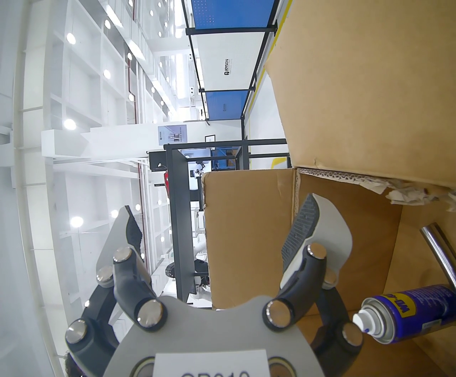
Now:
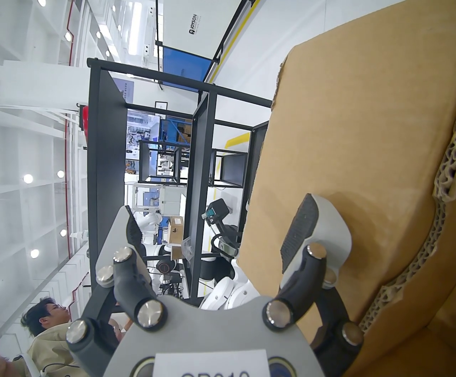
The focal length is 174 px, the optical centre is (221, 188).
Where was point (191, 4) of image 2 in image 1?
[222, 50]
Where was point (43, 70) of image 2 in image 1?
[120, 129]
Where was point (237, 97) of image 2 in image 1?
[263, 143]
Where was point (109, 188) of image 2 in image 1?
[182, 222]
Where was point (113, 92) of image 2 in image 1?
[178, 156]
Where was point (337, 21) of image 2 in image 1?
hidden
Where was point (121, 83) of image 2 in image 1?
[177, 128]
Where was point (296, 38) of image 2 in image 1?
hidden
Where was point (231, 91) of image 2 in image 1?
[258, 140]
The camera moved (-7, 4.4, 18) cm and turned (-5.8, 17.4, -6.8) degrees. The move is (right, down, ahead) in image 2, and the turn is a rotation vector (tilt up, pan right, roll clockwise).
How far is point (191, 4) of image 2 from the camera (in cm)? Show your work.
In image 1: (222, 50)
Lens distortion: too large to triangulate
Estimated depth ≈ 193.4 cm
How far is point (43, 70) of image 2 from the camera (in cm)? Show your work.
In image 1: (120, 129)
Lens distortion: too large to triangulate
Estimated depth ≈ 273.6 cm
